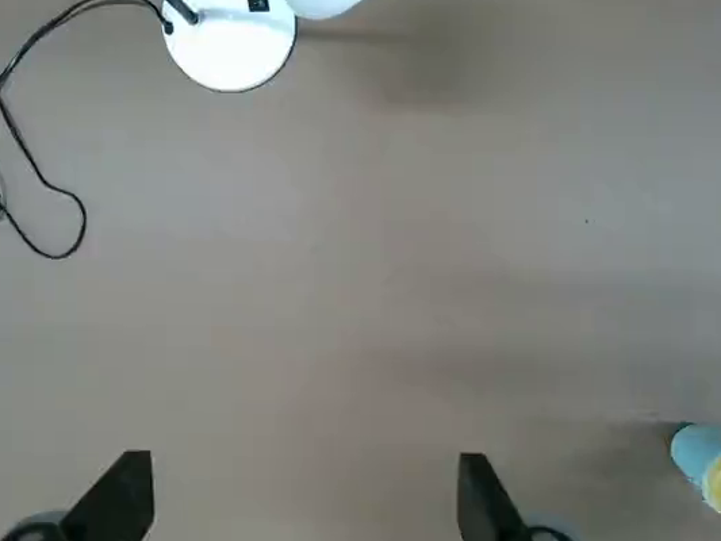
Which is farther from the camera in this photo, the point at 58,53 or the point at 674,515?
the point at 674,515

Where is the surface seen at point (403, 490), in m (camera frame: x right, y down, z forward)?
(0.050, 0.256, 0.603)

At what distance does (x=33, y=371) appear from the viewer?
22.90 inches

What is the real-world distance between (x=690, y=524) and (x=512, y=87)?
54.3cm

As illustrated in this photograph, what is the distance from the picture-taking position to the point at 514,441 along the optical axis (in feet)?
1.976

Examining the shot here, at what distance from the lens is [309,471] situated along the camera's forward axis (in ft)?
1.963

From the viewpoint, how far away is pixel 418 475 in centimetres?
60.2

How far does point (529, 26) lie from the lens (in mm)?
572

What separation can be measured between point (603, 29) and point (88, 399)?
27.60 inches

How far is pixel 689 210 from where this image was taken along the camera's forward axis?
59.0 cm

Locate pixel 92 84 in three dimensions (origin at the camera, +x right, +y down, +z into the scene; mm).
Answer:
(-292, -202, 563)

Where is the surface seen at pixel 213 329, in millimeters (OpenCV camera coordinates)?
(-167, 67, 584)

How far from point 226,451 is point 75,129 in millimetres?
399

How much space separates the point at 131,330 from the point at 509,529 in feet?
1.834

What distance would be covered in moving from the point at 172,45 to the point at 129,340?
1.063 ft

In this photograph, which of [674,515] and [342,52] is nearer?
[342,52]

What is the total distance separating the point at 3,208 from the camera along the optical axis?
56.9 centimetres

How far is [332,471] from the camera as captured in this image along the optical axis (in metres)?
0.599

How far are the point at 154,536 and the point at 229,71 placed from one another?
0.540m

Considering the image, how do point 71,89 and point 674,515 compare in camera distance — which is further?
point 674,515

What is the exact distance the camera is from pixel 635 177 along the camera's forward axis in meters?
0.585
